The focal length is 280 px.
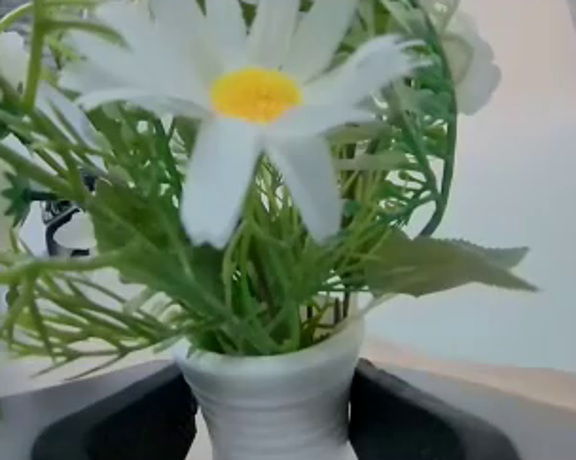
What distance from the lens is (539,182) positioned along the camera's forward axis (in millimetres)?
584

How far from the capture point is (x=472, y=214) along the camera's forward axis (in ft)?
2.385

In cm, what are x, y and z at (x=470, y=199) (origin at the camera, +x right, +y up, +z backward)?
(50.8, 8.2, -72.5)

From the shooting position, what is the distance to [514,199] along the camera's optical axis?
636 millimetres

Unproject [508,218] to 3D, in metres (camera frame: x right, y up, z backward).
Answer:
(0.577, 0.027, -0.652)

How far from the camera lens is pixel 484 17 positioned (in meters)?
0.597

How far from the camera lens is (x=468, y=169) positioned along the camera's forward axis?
718mm

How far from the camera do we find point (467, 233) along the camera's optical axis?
74.3cm

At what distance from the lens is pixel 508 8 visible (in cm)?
54.1

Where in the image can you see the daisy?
[251,91]

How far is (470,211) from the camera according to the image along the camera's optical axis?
0.730 metres
